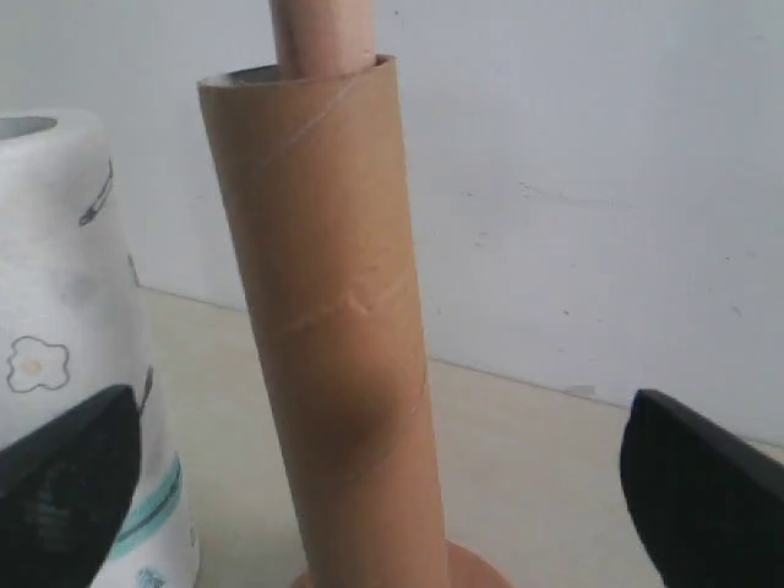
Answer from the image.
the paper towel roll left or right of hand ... left
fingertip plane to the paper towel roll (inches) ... 4.3
